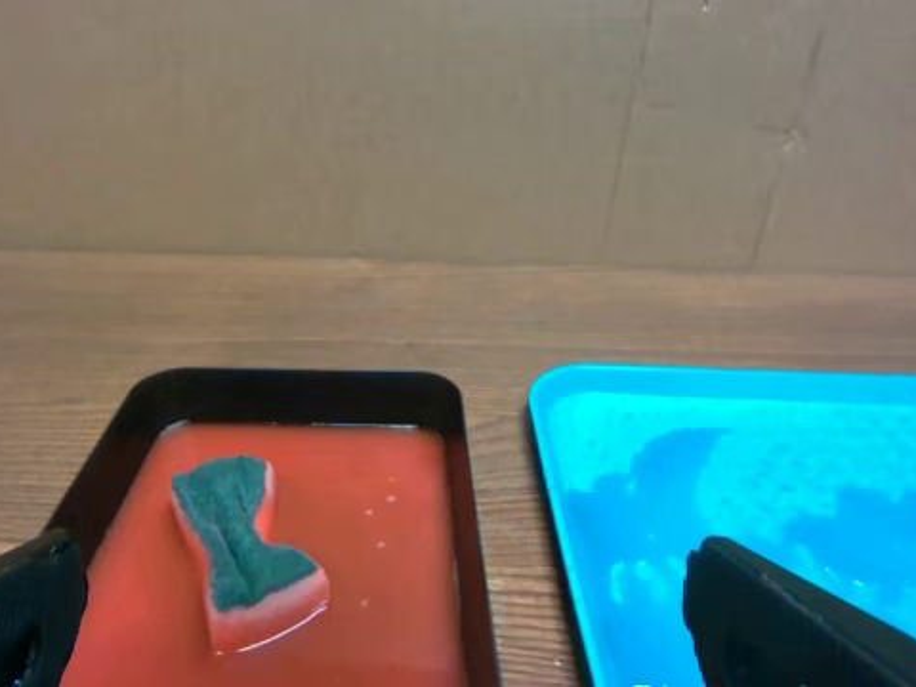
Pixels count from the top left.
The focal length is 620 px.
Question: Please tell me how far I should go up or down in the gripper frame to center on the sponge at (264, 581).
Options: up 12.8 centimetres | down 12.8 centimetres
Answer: down 12.8 centimetres

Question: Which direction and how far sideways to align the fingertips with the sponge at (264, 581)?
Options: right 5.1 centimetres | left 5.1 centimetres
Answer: left 5.1 centimetres

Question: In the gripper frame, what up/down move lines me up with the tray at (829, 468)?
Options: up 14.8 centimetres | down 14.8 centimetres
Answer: down 14.8 centimetres

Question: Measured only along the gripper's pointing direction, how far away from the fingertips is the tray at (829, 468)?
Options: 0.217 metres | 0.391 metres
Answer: 0.217 metres

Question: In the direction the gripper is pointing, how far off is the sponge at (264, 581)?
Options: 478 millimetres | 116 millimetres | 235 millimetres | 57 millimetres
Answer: 116 millimetres

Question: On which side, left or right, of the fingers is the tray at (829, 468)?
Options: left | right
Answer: right

